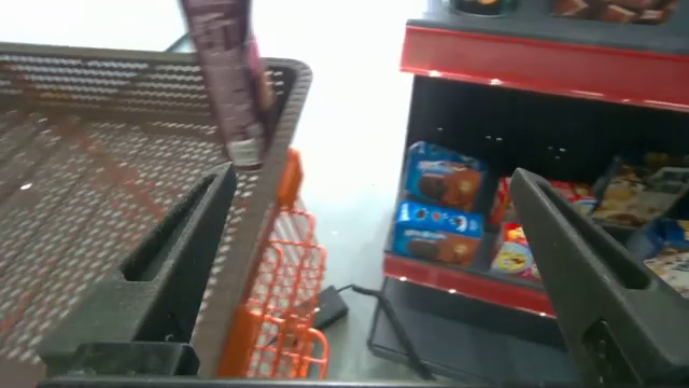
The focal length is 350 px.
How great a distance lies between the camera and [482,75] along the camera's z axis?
30.6 centimetres

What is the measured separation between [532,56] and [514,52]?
1.6 cm

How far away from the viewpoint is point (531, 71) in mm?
298

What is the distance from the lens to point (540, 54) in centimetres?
29.2

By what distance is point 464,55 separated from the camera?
0.998ft

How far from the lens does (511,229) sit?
1.886ft

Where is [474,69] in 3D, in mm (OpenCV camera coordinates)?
(114, -112, 306)

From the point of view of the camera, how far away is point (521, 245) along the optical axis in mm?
552

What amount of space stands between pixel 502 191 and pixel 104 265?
60.1 centimetres

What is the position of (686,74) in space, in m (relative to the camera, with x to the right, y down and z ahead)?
(0.272, -0.098, 0.277)

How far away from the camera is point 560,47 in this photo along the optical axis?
287 millimetres

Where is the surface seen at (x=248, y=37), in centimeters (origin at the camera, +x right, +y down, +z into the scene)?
(-7.3, -12.3, 26.8)

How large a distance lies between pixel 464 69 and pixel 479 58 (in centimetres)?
1.5

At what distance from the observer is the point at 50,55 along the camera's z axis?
1.298 feet

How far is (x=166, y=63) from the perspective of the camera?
1.267ft
